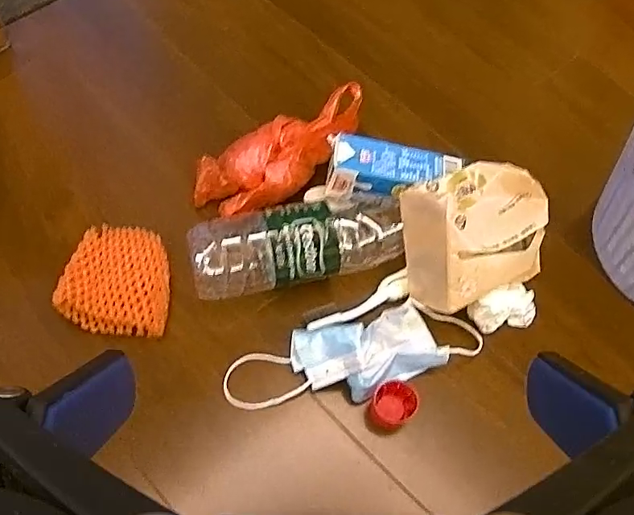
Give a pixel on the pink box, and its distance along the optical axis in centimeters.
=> I can't find the pink box in this picture.
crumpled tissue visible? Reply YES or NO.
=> YES
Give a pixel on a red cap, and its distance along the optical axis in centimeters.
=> (393, 407), 47.8 cm
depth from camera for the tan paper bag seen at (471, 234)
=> 47.3 cm
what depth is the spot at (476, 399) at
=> 50.0 cm
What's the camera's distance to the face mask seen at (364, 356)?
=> 46.8 cm
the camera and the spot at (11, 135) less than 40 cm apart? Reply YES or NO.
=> NO
